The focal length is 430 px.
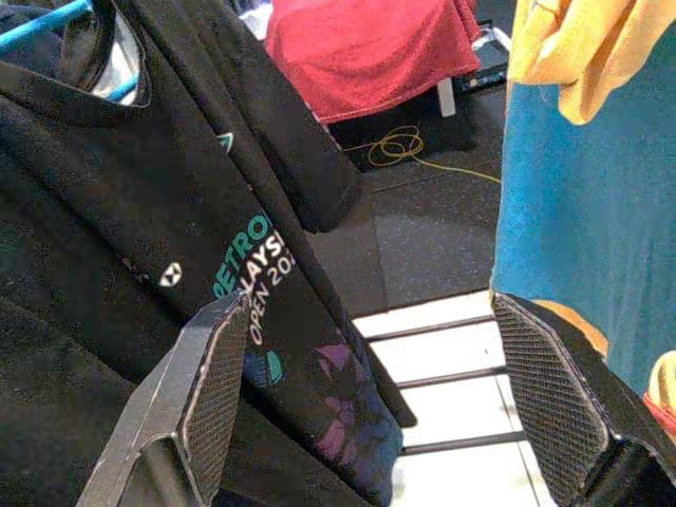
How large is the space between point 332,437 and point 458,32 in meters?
1.30

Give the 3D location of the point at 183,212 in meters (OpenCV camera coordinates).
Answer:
(-0.116, -0.027, 0.317)

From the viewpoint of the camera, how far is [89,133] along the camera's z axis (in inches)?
10.09

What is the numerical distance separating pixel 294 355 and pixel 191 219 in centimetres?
20.0

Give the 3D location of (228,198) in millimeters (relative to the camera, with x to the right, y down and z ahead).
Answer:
(-92, -42, 356)

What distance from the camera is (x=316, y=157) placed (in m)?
0.45

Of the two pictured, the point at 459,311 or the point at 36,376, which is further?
the point at 459,311

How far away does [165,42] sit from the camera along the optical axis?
29.9 cm

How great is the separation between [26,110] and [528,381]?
266 mm

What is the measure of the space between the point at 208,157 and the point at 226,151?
0.02 m

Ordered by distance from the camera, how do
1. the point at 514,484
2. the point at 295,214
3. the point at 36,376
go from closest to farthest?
1. the point at 36,376
2. the point at 295,214
3. the point at 514,484

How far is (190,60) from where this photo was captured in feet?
1.03

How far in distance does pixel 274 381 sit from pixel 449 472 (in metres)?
0.52

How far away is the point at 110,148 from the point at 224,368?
0.763 ft

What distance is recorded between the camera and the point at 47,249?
239 mm

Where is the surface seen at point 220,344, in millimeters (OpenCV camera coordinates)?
(-24, 20, 88)

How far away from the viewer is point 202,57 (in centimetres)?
32.5

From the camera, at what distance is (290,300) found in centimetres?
44.6

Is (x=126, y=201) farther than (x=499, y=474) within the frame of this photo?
No

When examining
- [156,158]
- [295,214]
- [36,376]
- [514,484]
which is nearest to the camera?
[36,376]

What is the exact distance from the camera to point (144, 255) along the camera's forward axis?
0.922 feet

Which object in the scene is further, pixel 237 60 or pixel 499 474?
pixel 499 474

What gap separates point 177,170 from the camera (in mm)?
313
